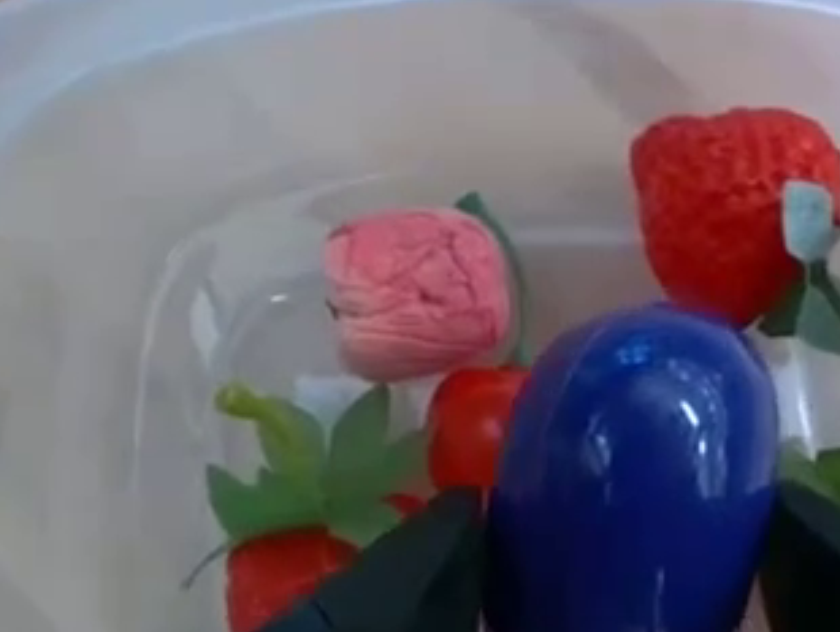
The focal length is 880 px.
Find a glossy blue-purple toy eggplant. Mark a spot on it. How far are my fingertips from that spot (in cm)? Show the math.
Where the fingertips would meet: at (631, 523), depth: about 10.9 cm
Glossy blue-purple toy eggplant: at (630, 500), depth: about 8.5 cm
Forward = object depth - fingertip depth = 8.5 - 10.9 = -2.4 cm
Right of the fingertips: about -0.2 cm
Down from the fingertips: about -0.6 cm
Total distance = sqrt(forward^2 + right^2 + down^2) = sqrt((-2.4)^2 + (-0.2)^2 + (-0.6)^2) = 2.5 cm
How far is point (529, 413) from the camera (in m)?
0.09
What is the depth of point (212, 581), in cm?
15.2
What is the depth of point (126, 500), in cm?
15.2
